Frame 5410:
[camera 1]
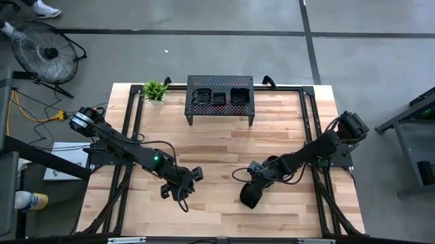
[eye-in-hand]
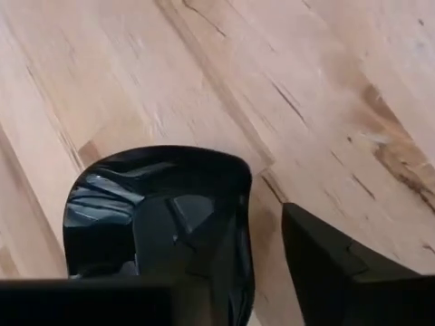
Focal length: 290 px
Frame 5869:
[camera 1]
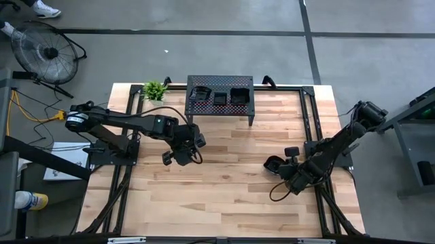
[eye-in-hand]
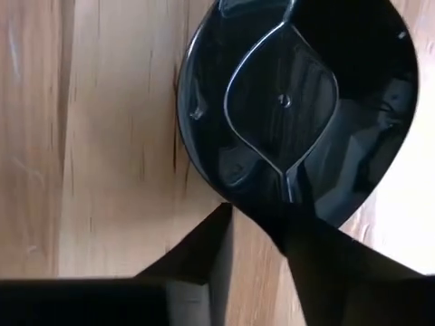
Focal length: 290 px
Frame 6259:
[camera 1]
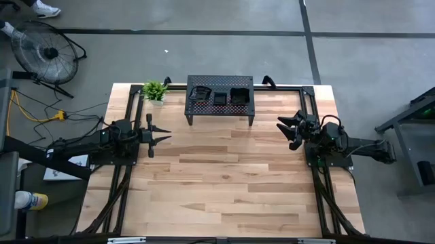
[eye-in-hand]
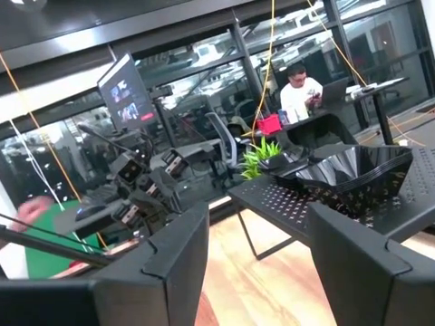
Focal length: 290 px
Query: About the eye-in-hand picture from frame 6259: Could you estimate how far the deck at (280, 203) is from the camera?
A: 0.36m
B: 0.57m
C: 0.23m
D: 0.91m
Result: A
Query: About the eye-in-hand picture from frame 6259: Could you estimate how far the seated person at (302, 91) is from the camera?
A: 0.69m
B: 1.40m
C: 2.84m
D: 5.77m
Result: C
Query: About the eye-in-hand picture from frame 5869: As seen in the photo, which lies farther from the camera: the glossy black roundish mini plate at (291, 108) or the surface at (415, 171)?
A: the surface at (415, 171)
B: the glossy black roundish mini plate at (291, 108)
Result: A
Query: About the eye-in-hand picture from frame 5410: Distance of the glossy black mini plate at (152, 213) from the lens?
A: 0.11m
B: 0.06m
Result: A
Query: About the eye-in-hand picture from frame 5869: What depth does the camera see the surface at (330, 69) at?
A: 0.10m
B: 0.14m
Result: A
